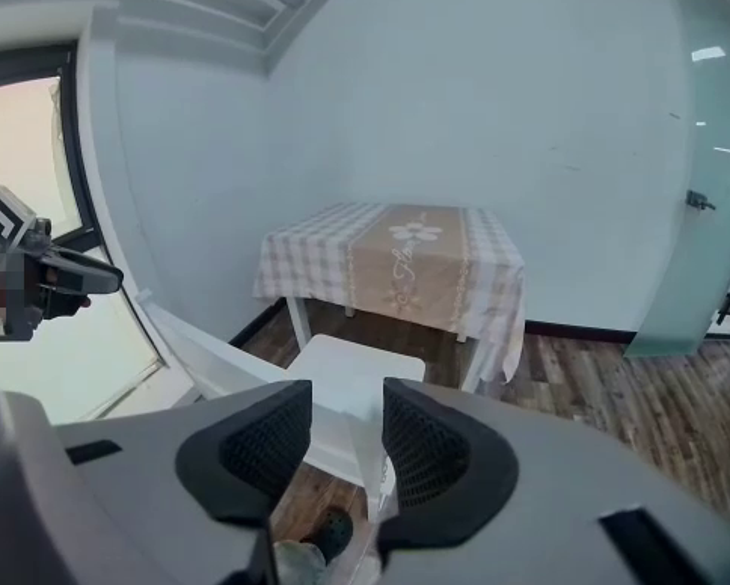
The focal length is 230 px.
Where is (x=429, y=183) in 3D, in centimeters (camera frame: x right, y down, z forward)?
(32.8, -54.3, 104.3)

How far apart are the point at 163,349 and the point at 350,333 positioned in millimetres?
1013

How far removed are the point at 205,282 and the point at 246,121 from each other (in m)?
0.91

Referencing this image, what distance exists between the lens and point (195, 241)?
870mm

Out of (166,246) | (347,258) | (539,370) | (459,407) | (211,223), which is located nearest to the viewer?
(459,407)

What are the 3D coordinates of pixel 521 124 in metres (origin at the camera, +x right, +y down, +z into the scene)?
(0.730, -0.742, 0.763)

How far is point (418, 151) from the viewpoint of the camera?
98.0 centimetres

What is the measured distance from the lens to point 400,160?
1029 mm

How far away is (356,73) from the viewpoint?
2.767ft

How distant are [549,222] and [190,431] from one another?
1.36 meters

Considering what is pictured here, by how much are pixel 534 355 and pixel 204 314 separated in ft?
5.92

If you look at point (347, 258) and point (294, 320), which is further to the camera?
point (294, 320)

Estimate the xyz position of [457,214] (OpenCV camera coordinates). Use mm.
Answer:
(390, -317, 879)

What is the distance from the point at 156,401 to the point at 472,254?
1442 millimetres

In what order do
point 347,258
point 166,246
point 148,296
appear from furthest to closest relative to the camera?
1. point 166,246
2. point 347,258
3. point 148,296

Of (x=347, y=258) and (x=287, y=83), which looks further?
(x=287, y=83)

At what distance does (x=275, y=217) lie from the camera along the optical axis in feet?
4.36

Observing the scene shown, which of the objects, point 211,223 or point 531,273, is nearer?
point 211,223

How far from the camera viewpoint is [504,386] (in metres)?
1.01

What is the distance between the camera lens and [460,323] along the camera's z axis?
0.62 meters

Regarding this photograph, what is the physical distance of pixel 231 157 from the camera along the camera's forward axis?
0.93 meters

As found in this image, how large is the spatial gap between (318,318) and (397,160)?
1.08m

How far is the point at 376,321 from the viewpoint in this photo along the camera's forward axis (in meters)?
1.46
